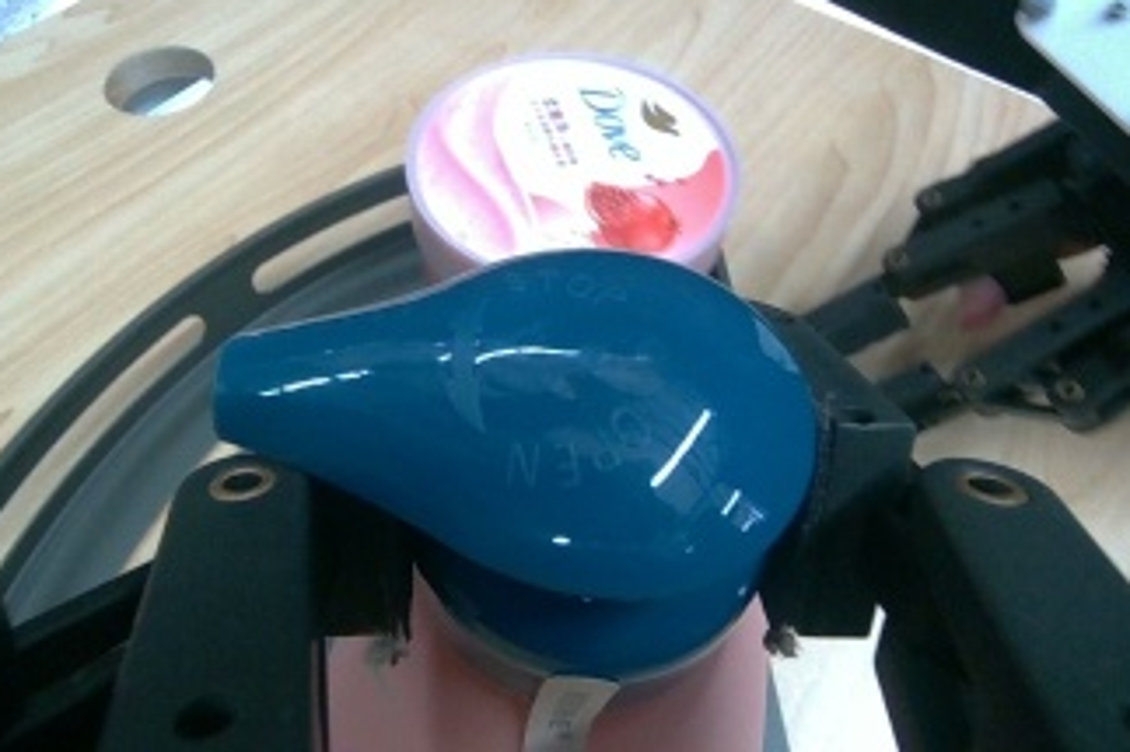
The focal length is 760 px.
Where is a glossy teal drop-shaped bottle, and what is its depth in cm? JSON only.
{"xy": [558, 407], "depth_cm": 7.4}
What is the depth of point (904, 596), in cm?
7.3
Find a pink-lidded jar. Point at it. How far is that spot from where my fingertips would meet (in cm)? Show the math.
Where the fingertips would meet: at (564, 383), depth ≈ 11.4 cm
Pink-lidded jar: at (568, 152), depth ≈ 22.1 cm
Ahead = object depth - fingertip depth = 22.1 - 11.4 = 10.7 cm
Right of the fingertips ≈ 1.0 cm
Down from the fingertips ≈ -6.0 cm
Distance = √(ahead² + right² + down²) = √(10.7² + 1.0² + (-6.0)²) = 12.3 cm
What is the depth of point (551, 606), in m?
0.078
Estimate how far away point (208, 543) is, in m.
0.065
